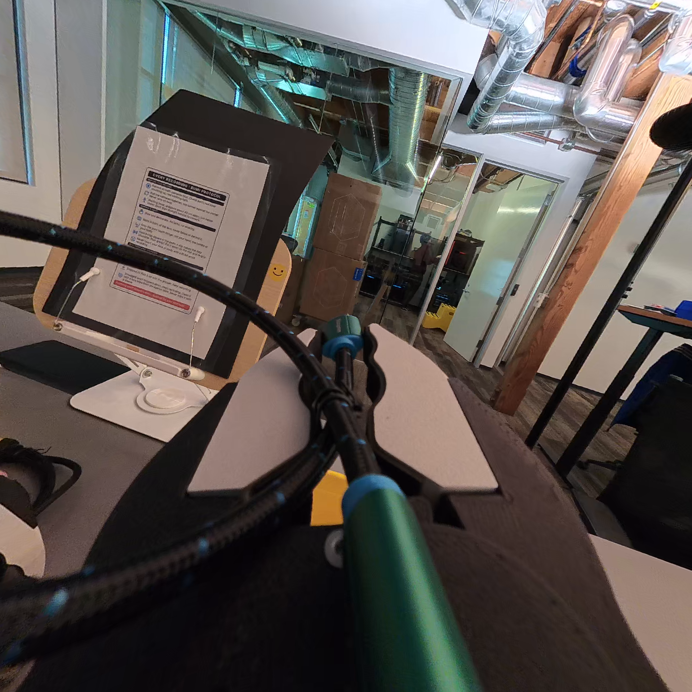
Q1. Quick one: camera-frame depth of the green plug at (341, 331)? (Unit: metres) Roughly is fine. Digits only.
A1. 0.12

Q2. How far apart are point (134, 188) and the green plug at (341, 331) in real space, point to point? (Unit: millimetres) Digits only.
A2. 471

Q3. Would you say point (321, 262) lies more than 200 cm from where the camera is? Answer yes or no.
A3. Yes.

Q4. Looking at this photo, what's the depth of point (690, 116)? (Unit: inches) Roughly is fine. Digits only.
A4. 45

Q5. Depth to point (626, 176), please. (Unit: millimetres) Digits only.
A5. 2127

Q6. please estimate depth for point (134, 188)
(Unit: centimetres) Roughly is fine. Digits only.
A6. 41

